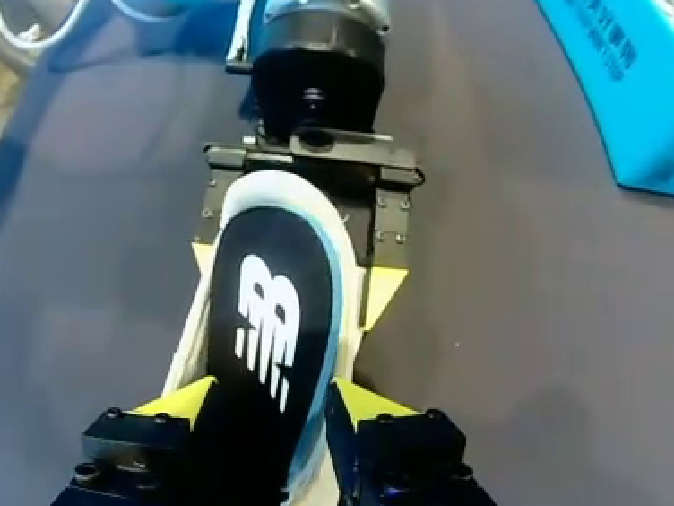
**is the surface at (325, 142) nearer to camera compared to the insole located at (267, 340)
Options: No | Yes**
No

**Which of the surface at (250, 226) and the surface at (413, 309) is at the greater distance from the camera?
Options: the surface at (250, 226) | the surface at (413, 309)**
the surface at (413, 309)

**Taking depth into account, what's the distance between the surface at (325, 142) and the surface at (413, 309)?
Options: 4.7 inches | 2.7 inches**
4.7 inches

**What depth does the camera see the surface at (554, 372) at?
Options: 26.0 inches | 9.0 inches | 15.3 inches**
9.0 inches

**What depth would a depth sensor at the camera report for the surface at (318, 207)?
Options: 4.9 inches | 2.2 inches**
4.9 inches

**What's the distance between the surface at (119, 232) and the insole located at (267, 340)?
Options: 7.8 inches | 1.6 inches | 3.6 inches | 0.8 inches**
7.8 inches

